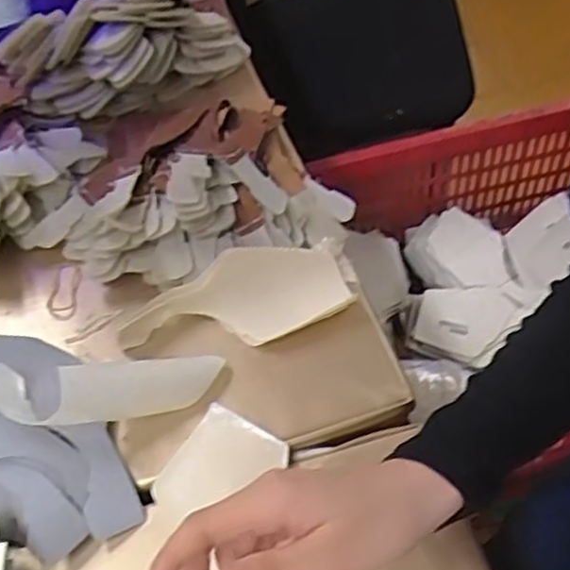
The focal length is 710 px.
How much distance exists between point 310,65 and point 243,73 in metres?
0.621

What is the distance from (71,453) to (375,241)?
578mm

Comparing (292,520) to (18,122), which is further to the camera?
(18,122)

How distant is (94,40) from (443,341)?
495mm

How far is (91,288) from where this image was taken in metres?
0.572

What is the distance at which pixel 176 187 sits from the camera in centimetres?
52.8

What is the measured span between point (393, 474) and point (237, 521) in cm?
8.4

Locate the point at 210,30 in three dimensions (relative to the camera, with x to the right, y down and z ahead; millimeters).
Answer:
(-72, -239, 713)

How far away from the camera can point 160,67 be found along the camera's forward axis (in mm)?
674

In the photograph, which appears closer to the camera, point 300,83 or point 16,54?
point 16,54

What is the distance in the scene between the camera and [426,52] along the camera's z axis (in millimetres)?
1457

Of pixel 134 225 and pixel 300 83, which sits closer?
pixel 134 225

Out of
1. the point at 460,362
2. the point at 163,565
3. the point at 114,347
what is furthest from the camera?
the point at 460,362

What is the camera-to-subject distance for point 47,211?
0.613 meters

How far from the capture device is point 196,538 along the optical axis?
32.0 centimetres

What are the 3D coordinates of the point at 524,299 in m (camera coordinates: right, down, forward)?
(0.291, 0.020, 0.892)

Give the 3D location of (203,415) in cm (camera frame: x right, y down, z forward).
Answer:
(-5.8, 9.3, 49.9)

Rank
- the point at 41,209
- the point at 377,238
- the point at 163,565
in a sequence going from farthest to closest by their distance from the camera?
the point at 377,238, the point at 41,209, the point at 163,565

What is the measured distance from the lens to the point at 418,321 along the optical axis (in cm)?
86.3

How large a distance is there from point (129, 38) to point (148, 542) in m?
0.439

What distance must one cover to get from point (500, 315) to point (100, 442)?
557 millimetres

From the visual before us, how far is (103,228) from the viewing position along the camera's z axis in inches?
21.41

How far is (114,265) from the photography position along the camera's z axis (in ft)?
1.829
